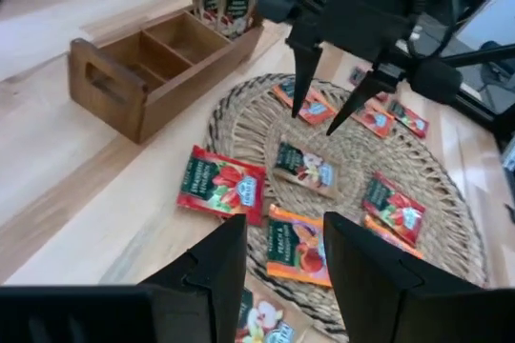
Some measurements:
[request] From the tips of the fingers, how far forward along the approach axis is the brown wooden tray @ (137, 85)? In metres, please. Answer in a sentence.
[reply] Ignoring sideways offset, the brown wooden tray @ (137, 85) is ahead of the fingertips along the gripper's axis by 0.145 metres.
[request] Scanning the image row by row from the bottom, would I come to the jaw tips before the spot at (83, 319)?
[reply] No.
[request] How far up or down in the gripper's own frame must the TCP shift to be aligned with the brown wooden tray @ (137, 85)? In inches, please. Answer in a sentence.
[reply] The TCP, moving up or down in the gripper's own frame to center on the brown wooden tray @ (137, 85), needs to go 1.5 inches up.
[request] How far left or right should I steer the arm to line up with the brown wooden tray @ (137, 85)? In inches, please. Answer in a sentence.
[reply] The lateral offset of the brown wooden tray @ (137, 85) from the gripper fingertips is 4.0 inches to the left.
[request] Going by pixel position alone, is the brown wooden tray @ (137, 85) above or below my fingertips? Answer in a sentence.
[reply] The brown wooden tray @ (137, 85) appears above the fingertips in the image.
